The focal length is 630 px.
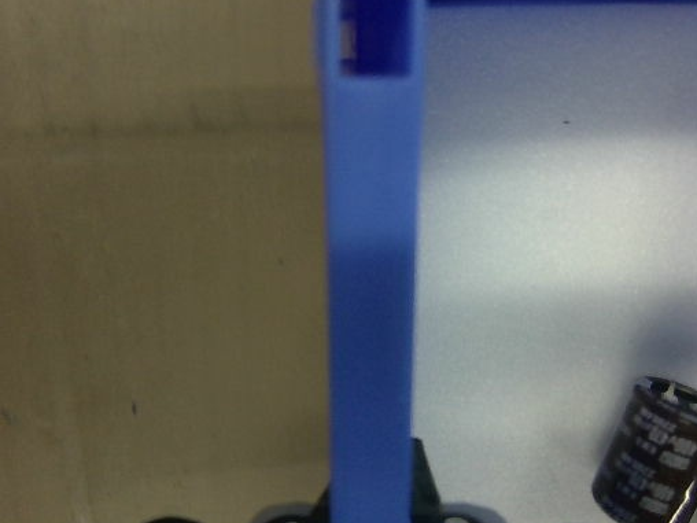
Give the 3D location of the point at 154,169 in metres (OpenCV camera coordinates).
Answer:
(-0.088, -0.042, 0.285)

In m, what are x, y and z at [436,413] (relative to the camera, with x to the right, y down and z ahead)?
(0.045, 0.077, 0.323)

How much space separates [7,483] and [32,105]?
0.196 m

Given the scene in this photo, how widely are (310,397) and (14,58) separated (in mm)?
208

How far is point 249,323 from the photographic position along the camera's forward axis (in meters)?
0.311

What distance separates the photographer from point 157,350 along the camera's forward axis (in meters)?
0.314

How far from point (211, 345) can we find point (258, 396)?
37mm

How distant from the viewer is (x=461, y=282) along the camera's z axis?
30.1 centimetres

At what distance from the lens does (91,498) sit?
13.18 inches

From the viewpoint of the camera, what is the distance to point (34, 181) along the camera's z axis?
283 millimetres

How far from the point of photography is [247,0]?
0.265 metres

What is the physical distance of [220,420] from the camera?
0.328m

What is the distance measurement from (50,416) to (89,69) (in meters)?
0.173

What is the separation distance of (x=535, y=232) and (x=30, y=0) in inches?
9.53

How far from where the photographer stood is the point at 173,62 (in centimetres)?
27.0

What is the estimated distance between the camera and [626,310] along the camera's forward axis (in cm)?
31.5

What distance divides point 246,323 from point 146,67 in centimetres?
12.6

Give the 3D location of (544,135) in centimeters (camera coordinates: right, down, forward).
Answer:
(8.6, -5.6, 28.1)
